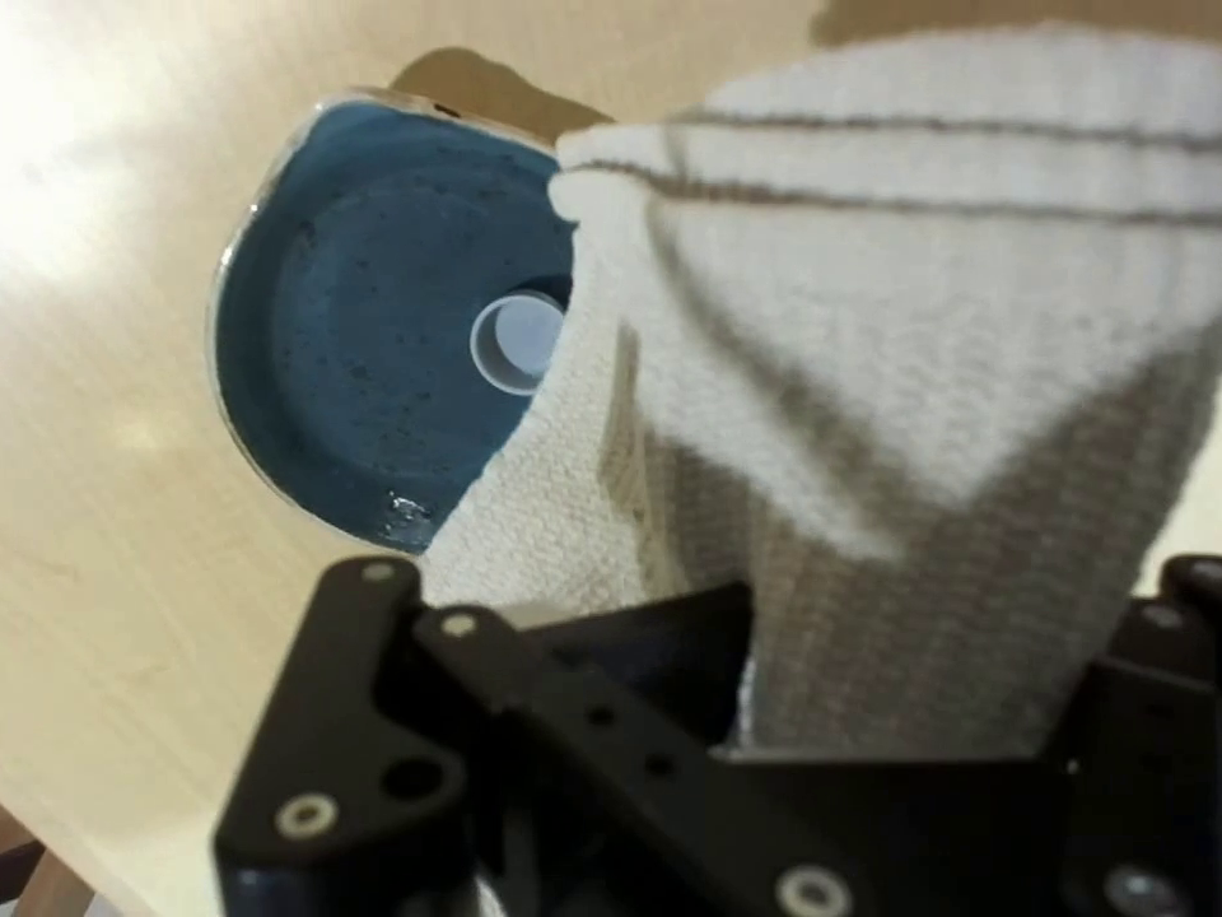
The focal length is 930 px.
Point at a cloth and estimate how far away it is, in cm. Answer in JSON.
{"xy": [913, 320], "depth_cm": 12.3}
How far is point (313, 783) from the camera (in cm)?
8.6
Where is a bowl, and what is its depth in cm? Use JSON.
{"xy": [379, 331], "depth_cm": 38.9}
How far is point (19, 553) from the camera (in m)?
0.425
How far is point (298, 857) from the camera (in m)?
0.077
